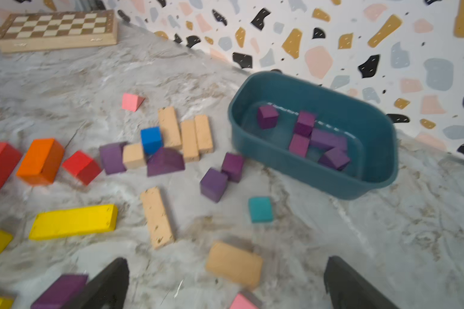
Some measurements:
**Turn this picture through a full turn: is the teal storage bin seen at 347,116 then on the left or right of it?**
right

**If I drag the purple block seen at 69,284 straight toward the purple bar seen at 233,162, which way does it move in the image, right or left?**
right

**Which way would a fan aimed from the purple brick seen at 165,162 at the purple block seen at 69,284 push the air, right or left as seen by the camera?**
left

